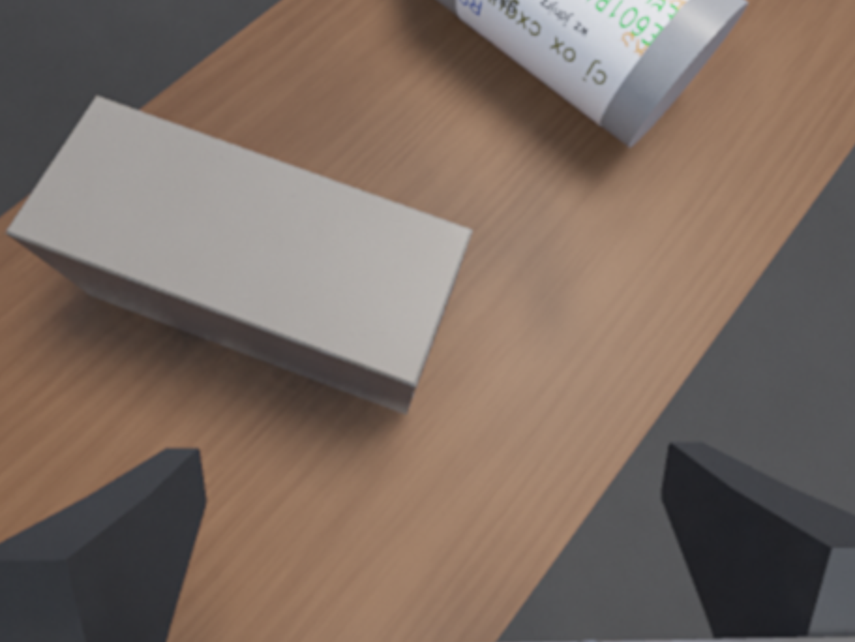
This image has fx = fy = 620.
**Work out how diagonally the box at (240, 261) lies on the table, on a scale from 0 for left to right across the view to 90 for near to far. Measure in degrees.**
20

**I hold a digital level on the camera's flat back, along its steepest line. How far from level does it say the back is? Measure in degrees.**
17

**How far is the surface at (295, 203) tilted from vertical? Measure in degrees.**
90

